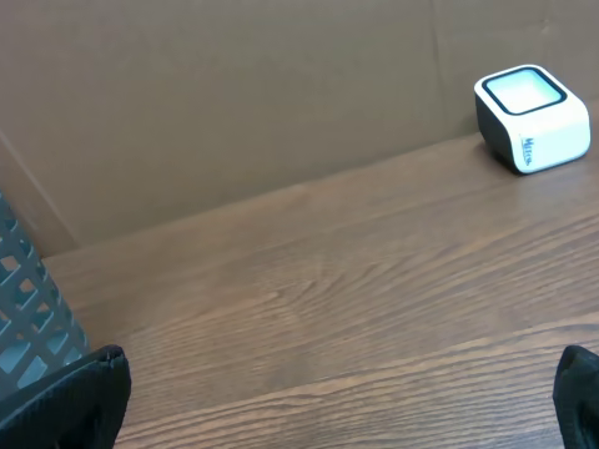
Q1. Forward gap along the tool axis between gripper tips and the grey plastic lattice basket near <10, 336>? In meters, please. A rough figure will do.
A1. 0.14 meters

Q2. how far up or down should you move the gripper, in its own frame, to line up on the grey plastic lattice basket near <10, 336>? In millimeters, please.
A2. 116 millimeters down

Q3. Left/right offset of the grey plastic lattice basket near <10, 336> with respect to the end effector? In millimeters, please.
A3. 222 millimeters to the left

